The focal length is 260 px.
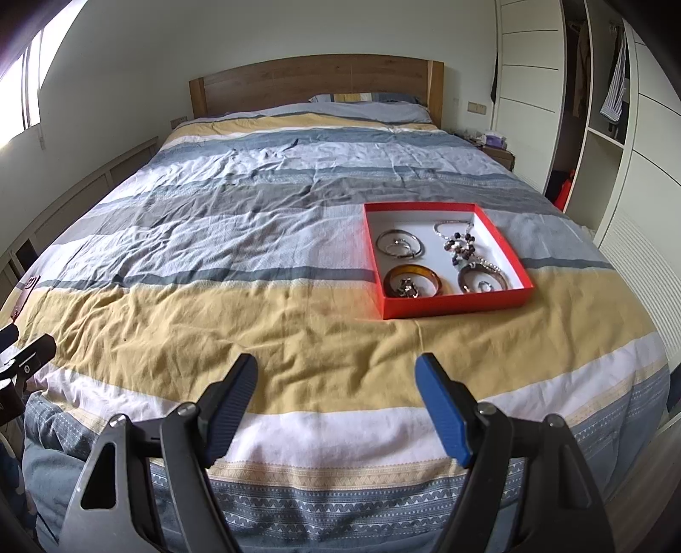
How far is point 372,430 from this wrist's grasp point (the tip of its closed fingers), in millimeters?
106

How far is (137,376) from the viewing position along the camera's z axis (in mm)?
214

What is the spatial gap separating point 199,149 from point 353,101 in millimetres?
999

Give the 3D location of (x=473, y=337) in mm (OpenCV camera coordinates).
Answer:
(151, 58, 259)

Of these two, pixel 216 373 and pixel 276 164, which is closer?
pixel 216 373

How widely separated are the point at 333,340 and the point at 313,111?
1486mm

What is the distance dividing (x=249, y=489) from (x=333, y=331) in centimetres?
17.9

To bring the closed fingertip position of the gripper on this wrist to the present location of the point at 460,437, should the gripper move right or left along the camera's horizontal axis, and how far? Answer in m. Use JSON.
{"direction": "right", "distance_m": 0.038}

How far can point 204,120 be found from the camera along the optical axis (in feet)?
4.186

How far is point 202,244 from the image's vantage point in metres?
0.406

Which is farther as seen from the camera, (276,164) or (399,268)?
(276,164)

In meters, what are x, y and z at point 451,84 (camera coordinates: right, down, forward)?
(0.855, -1.504, 1.378)

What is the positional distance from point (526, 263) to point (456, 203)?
158 millimetres

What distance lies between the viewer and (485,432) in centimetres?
6.1

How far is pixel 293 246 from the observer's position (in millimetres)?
391

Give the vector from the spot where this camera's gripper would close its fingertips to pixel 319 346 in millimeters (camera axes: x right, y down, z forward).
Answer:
(-19, 25, 130)

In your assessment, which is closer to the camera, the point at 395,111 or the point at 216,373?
the point at 216,373

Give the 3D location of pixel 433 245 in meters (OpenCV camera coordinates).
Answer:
(0.149, -0.063, 0.383)

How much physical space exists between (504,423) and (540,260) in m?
0.408

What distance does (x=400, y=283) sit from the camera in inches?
12.74

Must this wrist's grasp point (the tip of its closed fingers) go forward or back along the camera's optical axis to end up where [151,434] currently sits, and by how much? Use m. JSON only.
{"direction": "back", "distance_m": 0.070}

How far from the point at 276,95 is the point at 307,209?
1.570 m

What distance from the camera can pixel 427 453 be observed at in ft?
0.567

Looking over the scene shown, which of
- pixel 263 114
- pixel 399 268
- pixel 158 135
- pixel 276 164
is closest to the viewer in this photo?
pixel 399 268

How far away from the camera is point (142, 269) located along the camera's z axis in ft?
1.188

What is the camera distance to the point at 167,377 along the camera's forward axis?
221 mm

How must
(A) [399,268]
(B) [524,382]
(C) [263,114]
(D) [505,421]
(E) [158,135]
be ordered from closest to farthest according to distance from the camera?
(D) [505,421], (B) [524,382], (A) [399,268], (C) [263,114], (E) [158,135]
